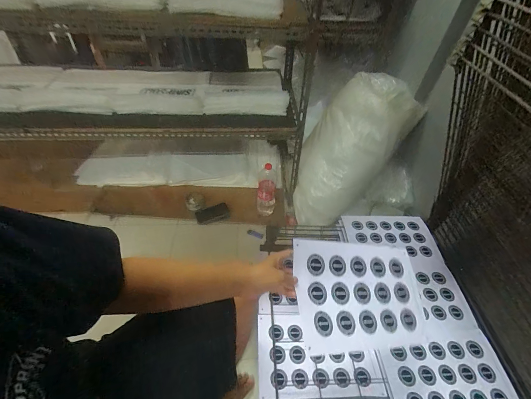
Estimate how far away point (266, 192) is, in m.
1.207
